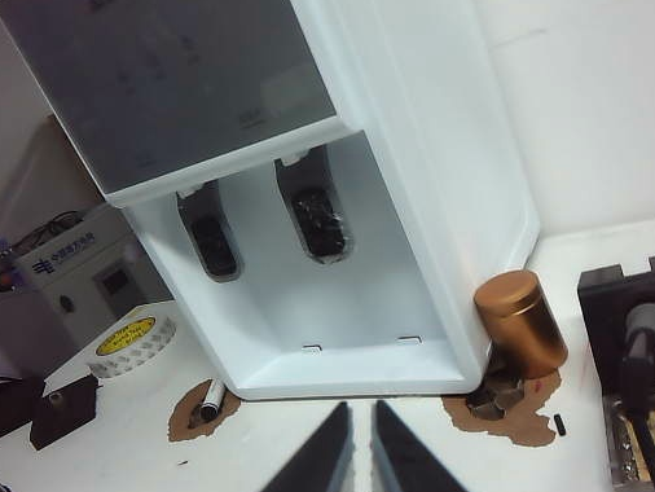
The scene depth at the spot at column 532, row 480 is 335 mm.
The distance between the lens and the spot at column 16, row 17 is 416 mm.
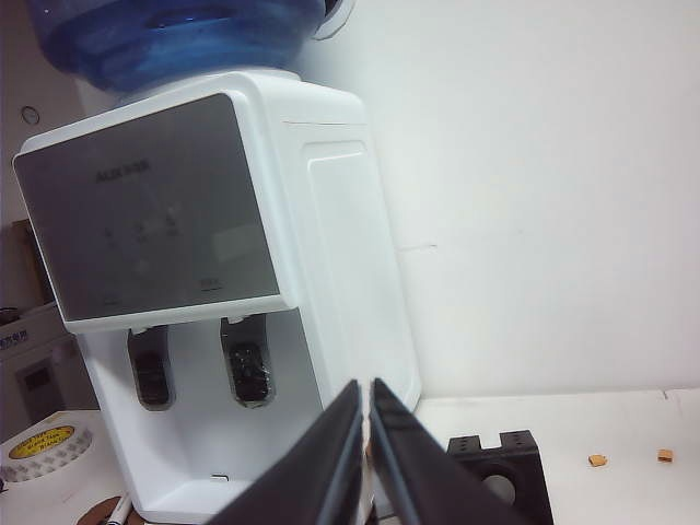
The scene depth at the spot at column 588, row 354 is 566 mm.
The distance between the lens and the spot at column 655, row 212 is 517 mm.
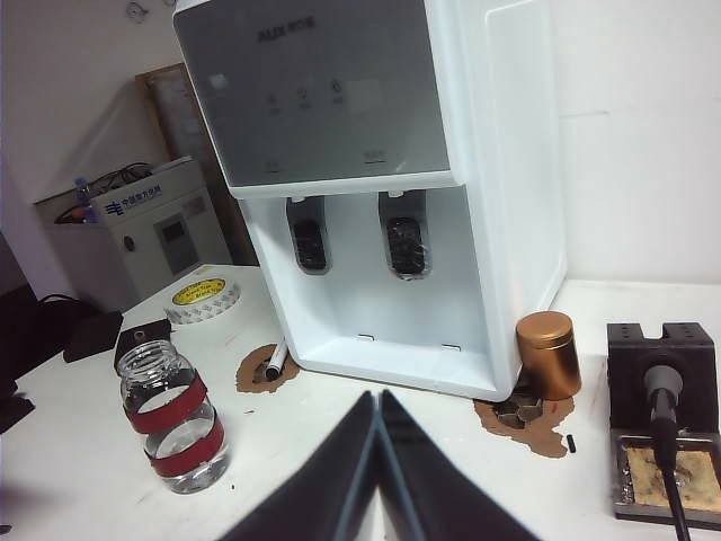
The scene depth at the spot at column 507, row 271 is 436 mm.
The distance between the lens and the spot at column 503, row 143 is 412 mm.
